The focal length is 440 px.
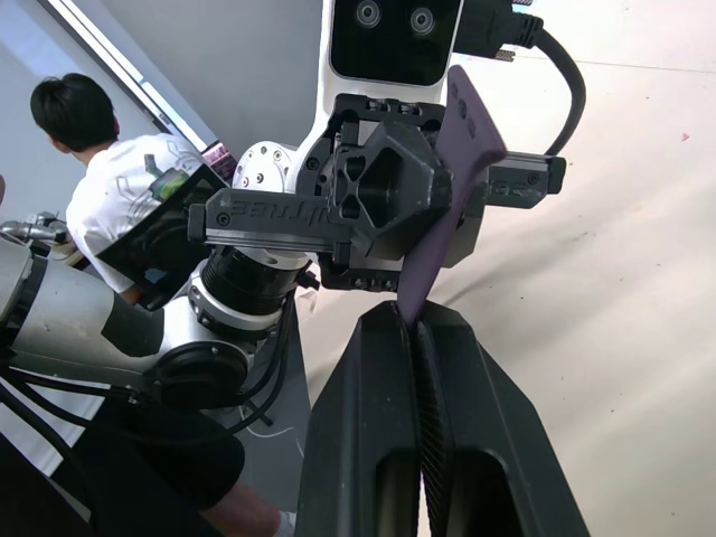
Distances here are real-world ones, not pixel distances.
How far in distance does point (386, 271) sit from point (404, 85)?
6.5 centimetres

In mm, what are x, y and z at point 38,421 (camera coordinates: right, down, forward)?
(-204, 97, 278)

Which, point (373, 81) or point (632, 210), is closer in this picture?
point (373, 81)

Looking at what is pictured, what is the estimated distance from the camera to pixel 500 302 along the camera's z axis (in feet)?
0.950

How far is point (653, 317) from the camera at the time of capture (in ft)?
0.732

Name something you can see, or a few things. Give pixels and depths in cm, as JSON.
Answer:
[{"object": "purple strap", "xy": [453, 180], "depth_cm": 7.6}]

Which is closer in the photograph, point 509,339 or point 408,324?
point 408,324

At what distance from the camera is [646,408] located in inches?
7.73

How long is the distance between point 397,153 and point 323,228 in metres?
0.048

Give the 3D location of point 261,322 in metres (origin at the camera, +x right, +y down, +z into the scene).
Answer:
(-0.064, 0.036, 0.290)

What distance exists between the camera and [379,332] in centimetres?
7.8

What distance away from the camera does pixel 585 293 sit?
25.7cm

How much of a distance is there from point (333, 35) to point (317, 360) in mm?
275

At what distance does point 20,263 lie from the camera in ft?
0.816

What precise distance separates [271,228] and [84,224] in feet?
4.083

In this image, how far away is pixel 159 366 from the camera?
0.924ft

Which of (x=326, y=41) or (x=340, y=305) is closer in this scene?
(x=326, y=41)

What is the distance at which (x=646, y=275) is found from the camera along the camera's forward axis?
242 mm
